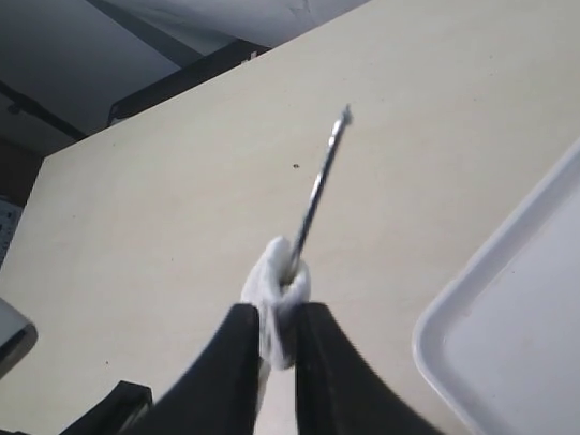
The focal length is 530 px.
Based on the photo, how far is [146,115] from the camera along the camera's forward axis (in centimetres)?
78.8

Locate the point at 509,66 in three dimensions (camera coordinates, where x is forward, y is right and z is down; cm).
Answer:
(39.9, 16.5, -11.3)

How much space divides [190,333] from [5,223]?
4.566 feet

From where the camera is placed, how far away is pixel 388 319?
0.38m

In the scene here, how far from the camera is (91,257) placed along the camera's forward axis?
2.362ft

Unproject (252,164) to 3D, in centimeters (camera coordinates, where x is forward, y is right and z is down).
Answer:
(56.3, -4.0, -5.7)

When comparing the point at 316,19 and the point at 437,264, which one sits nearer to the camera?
the point at 437,264

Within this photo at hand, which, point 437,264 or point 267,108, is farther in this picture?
point 267,108

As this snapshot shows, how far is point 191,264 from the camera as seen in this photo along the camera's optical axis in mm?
563

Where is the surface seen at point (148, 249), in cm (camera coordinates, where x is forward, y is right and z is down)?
(63.3, -17.0, 3.8)

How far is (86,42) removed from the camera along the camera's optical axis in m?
1.22

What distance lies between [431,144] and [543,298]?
0.15 metres

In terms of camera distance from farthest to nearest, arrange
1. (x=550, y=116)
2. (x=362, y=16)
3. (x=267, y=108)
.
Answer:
1. (x=267, y=108)
2. (x=362, y=16)
3. (x=550, y=116)

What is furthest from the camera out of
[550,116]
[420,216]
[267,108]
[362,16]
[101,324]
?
[101,324]

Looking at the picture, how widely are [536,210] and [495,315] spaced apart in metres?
0.07

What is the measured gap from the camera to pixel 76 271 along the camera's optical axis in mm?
733

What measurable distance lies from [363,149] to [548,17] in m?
0.17

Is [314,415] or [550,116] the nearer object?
[314,415]

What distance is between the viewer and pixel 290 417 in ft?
1.32

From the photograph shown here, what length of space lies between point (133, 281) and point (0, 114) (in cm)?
137.0

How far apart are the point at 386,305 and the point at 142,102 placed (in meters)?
1.10

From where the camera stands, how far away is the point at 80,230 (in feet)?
2.54

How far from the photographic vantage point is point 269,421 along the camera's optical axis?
0.41 meters
